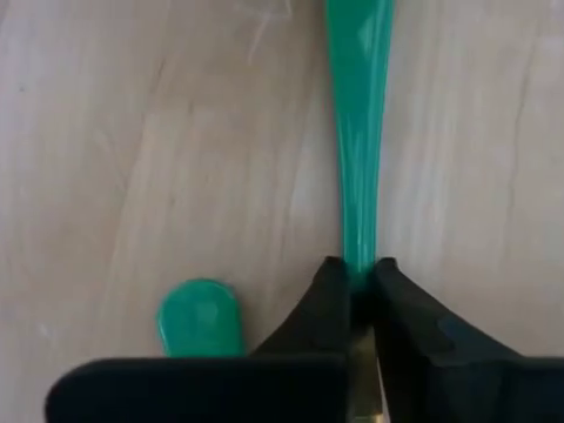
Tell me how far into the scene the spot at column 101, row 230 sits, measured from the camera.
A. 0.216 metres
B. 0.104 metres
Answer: B
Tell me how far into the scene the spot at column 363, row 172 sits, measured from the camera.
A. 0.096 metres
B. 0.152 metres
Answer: A
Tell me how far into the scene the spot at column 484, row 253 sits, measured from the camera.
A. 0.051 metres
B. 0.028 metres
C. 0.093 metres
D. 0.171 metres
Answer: C
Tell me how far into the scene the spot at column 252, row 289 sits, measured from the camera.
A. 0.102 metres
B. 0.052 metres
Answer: A
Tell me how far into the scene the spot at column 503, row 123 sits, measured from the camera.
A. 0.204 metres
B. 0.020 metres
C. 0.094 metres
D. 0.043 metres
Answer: C
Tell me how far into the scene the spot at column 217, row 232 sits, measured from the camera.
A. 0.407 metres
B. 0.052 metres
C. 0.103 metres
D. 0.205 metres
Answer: C
